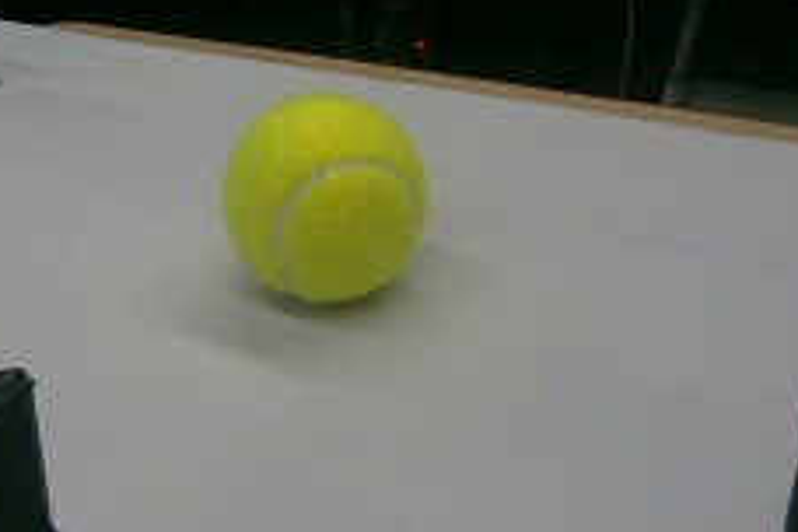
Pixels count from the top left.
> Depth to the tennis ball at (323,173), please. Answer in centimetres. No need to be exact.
22 cm
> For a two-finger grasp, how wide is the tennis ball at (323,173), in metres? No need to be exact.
0.06 m
